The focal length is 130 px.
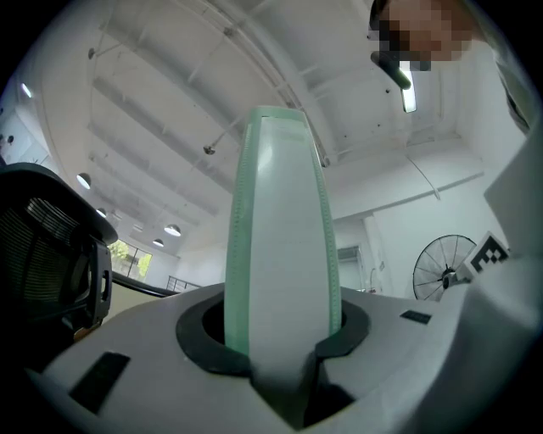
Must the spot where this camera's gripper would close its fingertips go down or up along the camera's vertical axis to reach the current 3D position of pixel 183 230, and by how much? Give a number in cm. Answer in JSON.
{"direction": "down", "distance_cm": 63.8}

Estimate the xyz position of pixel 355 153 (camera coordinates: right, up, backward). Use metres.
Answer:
(1.578, 1.210, -2.048)

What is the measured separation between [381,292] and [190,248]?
6.131 meters

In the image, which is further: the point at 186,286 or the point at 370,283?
the point at 186,286

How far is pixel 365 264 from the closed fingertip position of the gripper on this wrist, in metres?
3.730

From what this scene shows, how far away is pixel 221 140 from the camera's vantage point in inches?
94.65

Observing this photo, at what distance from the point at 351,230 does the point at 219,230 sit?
13.157ft

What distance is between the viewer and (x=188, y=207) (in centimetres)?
410.7

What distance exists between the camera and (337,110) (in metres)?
1.605

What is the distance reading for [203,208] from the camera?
415.5cm

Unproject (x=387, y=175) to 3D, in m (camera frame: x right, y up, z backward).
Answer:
(1.828, 0.658, -1.580)

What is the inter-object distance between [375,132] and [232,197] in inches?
155.54

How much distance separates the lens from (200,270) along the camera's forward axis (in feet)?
12.105

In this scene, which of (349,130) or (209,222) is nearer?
(349,130)

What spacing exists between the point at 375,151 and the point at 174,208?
6139 mm

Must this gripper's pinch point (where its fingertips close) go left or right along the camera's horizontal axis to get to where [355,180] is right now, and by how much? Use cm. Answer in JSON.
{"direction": "right", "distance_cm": 138.5}

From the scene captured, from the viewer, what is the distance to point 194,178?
127.34 inches

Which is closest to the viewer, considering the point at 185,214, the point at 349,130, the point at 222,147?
the point at 349,130

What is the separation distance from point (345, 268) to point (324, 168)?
343.0cm

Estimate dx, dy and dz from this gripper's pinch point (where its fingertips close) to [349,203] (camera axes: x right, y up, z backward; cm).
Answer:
(118.4, 24.5, -167.7)

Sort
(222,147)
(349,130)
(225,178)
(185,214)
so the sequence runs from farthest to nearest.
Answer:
(185,214)
(225,178)
(222,147)
(349,130)

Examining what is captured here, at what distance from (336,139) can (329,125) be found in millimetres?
303

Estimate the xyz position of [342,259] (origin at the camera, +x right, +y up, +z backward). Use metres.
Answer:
(2.473, -1.541, -4.068)

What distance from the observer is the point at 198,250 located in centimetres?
430.2

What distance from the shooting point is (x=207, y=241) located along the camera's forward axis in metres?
4.011

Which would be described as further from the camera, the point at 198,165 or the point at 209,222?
the point at 209,222

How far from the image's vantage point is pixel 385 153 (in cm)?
172.3
